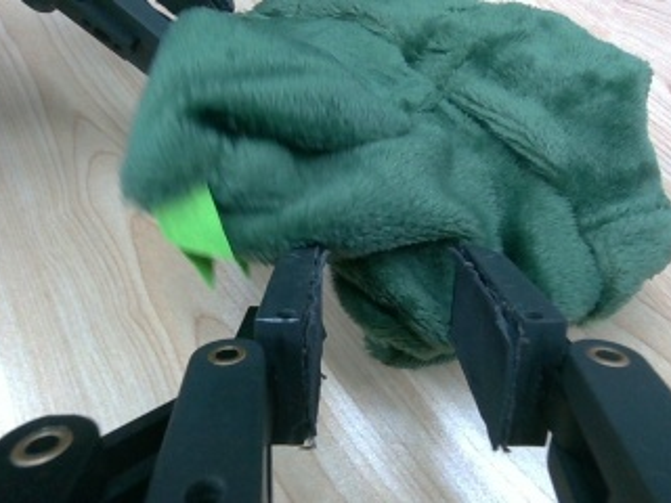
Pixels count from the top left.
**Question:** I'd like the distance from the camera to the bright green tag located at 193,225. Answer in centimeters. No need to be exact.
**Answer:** Close to 12 cm.

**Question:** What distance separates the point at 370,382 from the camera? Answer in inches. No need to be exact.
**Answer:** Roughly 6 in.

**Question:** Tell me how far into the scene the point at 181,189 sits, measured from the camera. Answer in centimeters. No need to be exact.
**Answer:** Its depth is about 12 cm.

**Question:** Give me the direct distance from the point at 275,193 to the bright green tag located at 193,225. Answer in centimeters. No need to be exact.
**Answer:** About 2 cm.

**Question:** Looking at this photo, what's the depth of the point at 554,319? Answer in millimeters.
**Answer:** Maybe 70 mm.

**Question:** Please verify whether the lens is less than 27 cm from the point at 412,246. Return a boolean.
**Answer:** true

